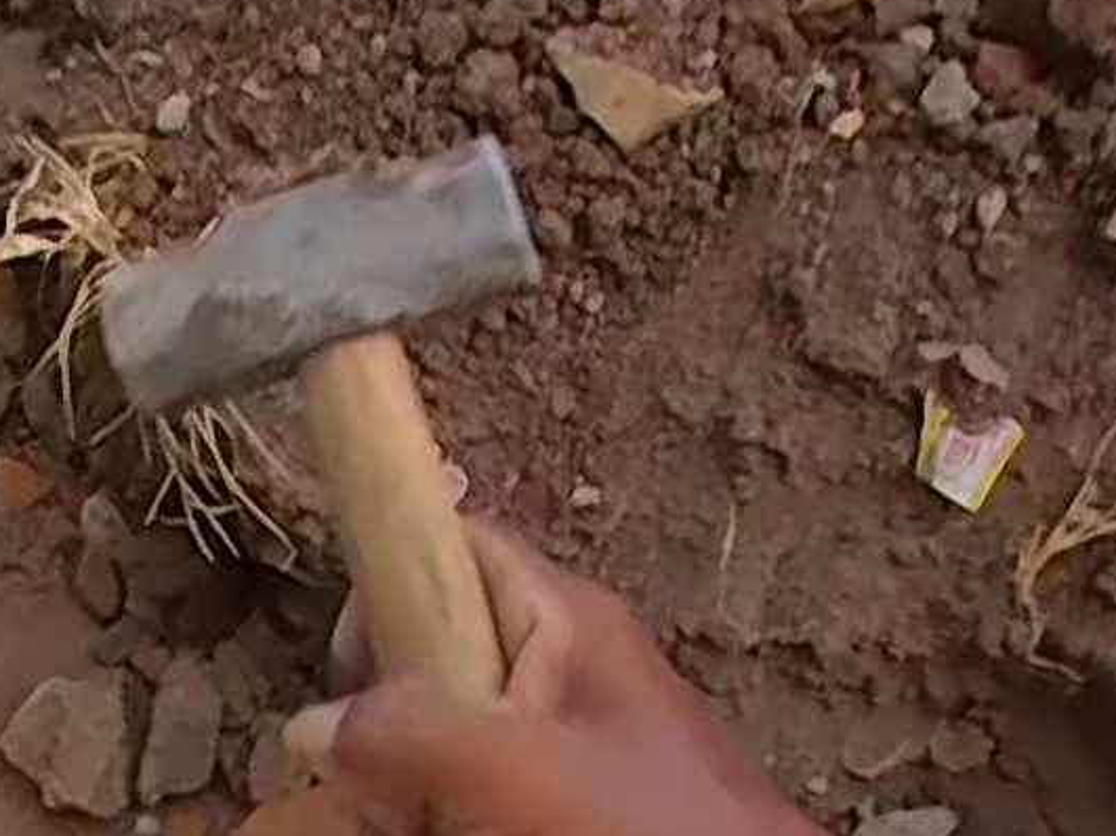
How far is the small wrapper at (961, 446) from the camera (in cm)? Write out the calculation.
Edges: (922, 404), (1023, 439)
Physical size ~ 3.7 cm
Size in pixels = sqrt((1023 - 922)**2 + (439 - 404)**2) = 107 px
Focal length ~ 1560 px
Depth = focal length * physical size / size in pixels = 1560 * 3.7 / 107 = 53.9 cm
